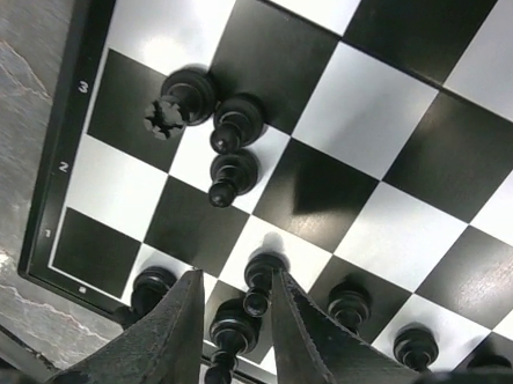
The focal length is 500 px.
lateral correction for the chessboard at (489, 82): 71mm right.
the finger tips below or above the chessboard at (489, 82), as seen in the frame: Below.
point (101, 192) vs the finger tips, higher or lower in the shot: Higher.
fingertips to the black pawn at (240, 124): 47mm.
